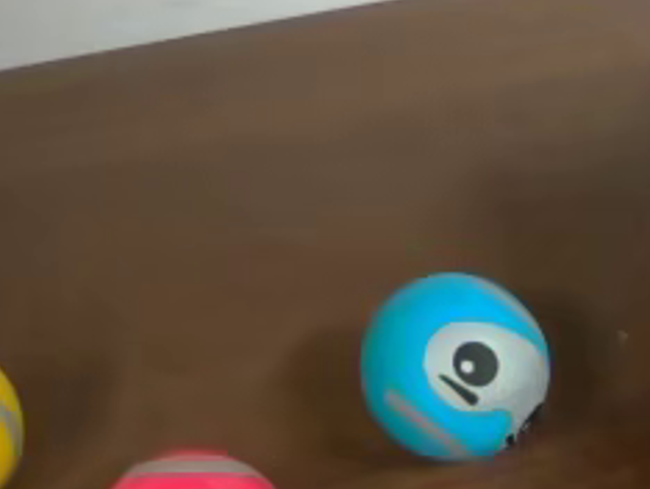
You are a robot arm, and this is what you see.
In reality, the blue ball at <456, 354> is 0.056 m wide.
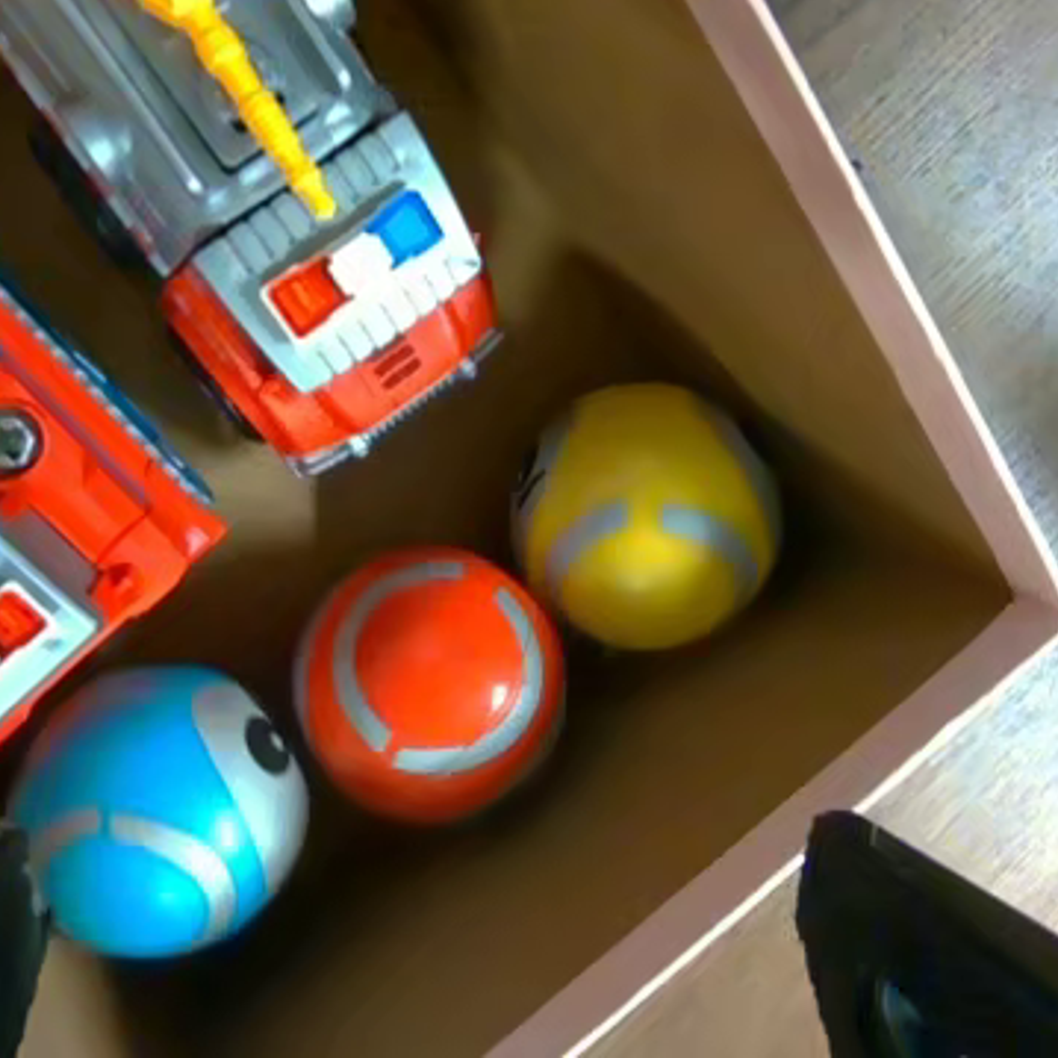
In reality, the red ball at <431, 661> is 0.053 m wide.
